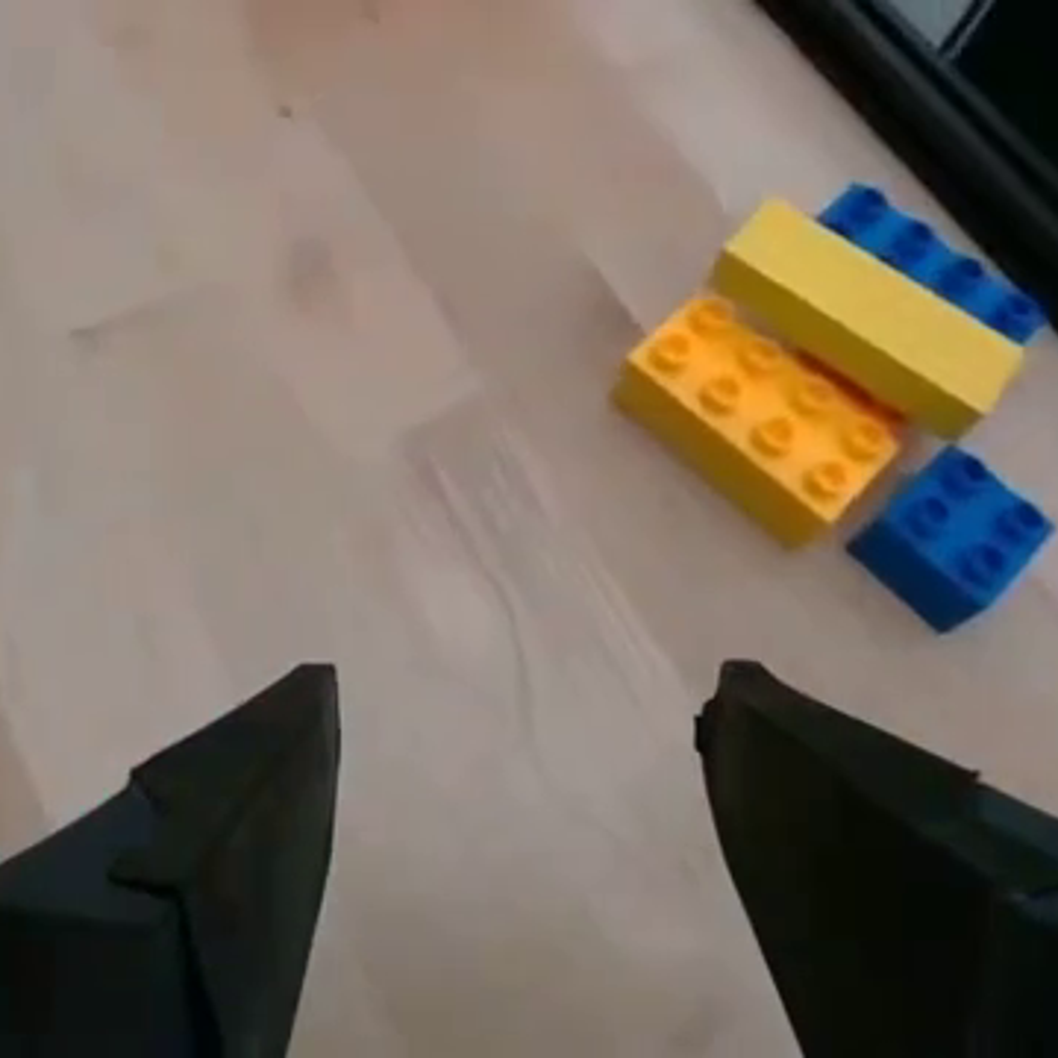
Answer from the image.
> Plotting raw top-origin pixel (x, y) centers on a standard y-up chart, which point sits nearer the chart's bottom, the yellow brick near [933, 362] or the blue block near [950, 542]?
the yellow brick
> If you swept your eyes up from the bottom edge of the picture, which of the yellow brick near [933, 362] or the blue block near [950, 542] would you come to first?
the blue block
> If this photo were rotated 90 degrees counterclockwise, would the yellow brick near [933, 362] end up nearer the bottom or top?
top
